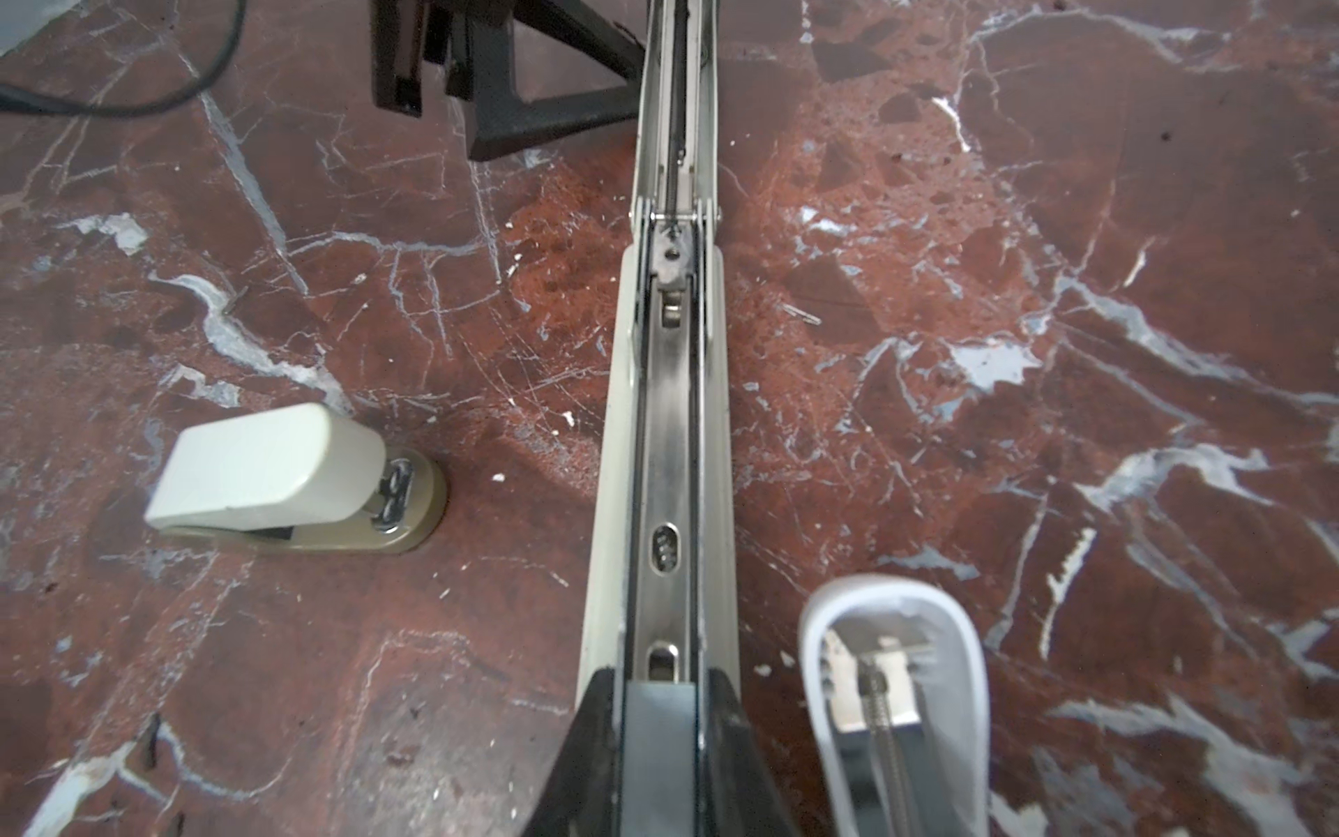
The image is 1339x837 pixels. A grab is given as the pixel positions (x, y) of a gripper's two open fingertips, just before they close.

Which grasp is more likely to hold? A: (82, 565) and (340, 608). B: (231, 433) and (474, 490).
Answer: B

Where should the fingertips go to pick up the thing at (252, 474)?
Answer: [[303, 601], [345, 409]]

